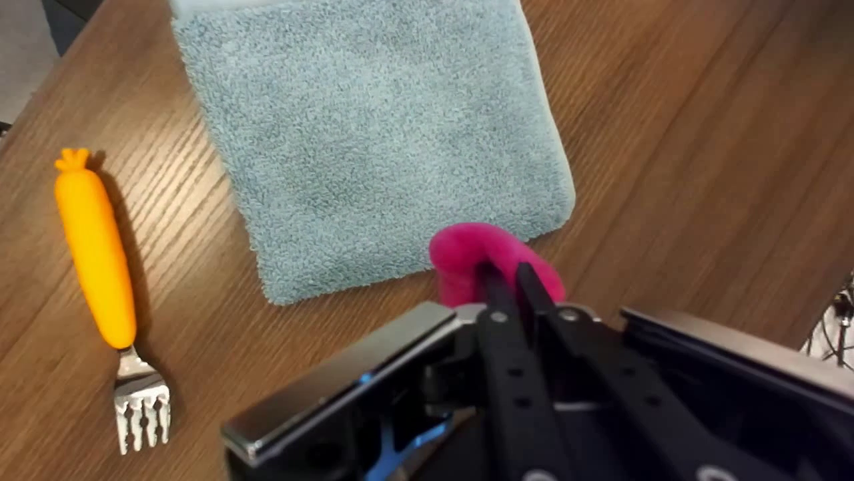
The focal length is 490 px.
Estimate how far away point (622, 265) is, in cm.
29.3
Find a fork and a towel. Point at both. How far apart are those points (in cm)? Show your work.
Fork: at (93, 254), depth ≈ 23.7 cm
Towel: at (380, 146), depth ≈ 24.3 cm
Gap across the image ≈ 14.8 cm
Depth gap = 24.3 - 23.7 = 0.6 cm
Straight-line distance = sqrt(gap across the image^2 + depth gap^2) = sqrt(14.8^2 + 0.6^2) = 14.8 cm
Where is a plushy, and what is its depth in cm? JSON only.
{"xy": [464, 250], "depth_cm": 18.3}
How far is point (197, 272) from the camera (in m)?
0.256
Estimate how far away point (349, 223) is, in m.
0.243
